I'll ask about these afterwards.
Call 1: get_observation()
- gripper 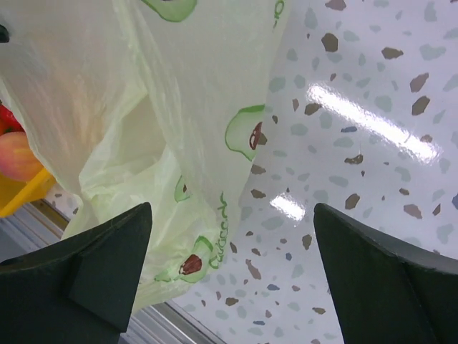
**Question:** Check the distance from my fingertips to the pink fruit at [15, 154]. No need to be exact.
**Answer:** The pink fruit at [15, 154] sits 387 mm from the gripper's fingertips.

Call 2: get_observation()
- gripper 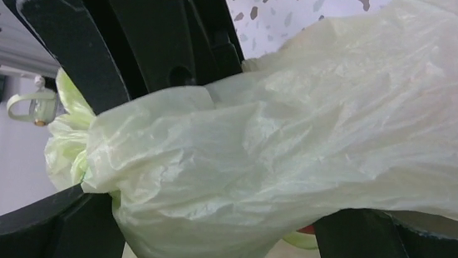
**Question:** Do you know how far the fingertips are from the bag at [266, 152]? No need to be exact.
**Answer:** Measured from the fingertips, the bag at [266, 152] is 57 mm away.

